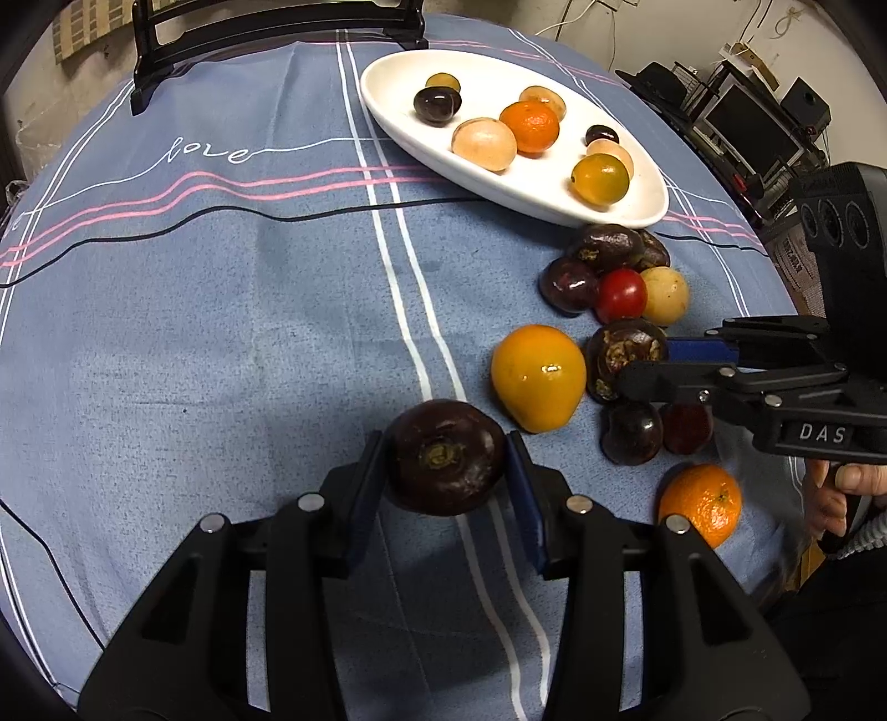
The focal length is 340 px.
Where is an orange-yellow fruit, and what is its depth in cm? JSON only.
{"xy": [537, 371], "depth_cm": 12.4}
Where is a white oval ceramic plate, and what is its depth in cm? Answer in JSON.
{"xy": [543, 173], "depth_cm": 21.3}
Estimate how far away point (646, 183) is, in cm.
22.8
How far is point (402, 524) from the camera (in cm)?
11.3
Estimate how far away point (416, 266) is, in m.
0.164
